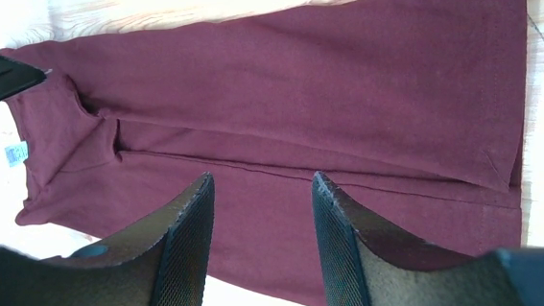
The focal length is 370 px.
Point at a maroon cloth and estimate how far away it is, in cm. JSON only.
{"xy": [390, 93], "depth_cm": 24.0}
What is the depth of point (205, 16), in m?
0.316
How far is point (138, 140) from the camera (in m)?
0.393
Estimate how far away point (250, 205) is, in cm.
32.3
